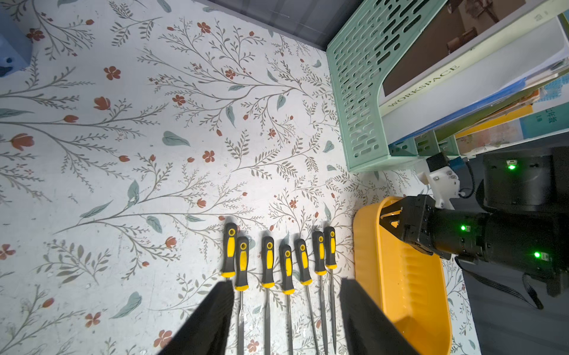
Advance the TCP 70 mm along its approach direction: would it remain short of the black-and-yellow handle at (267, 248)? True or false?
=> true
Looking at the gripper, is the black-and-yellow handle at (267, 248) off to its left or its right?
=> The black-and-yellow handle at (267, 248)? left.
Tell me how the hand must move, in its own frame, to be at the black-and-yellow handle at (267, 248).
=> It's 22 mm to the left, 114 mm down and 138 mm forward in the gripper's frame.
